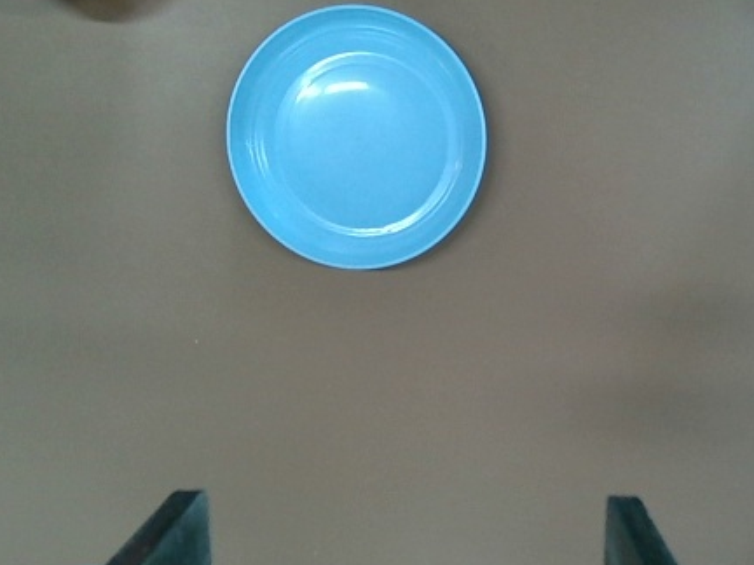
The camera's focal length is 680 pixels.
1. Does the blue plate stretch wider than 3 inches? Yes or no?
yes
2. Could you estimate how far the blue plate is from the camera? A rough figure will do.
21 inches
